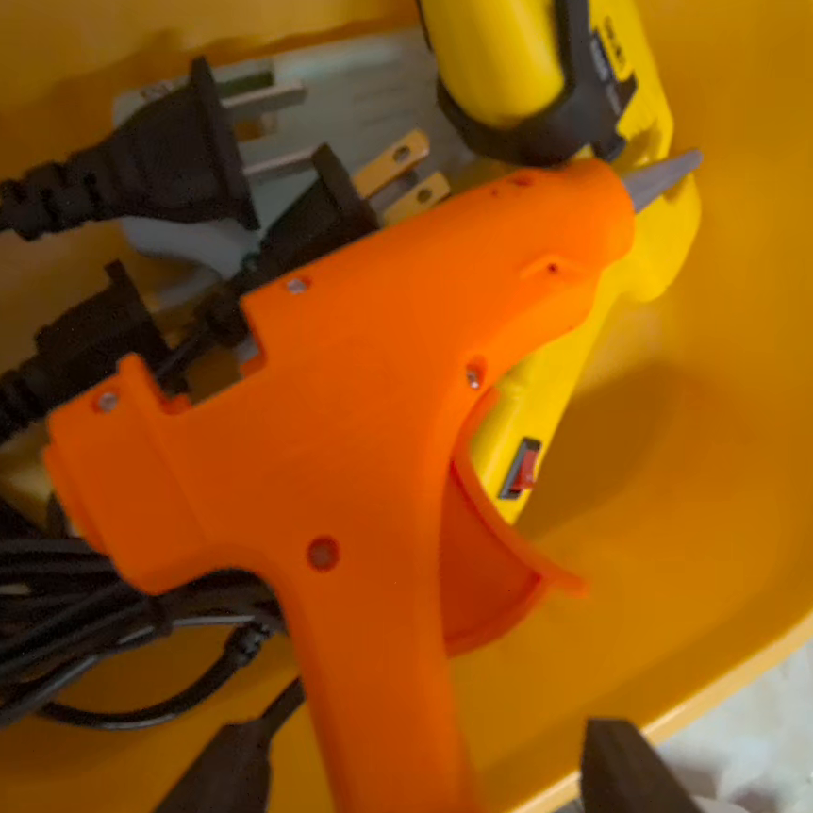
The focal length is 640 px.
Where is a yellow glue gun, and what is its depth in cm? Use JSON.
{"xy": [515, 34], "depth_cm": 11.1}
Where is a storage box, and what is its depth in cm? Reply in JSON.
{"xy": [811, 325], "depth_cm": 15.6}
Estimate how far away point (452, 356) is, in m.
0.097
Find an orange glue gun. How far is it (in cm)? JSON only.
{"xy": [351, 425], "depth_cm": 9.3}
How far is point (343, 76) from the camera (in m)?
0.140
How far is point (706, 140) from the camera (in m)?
0.159
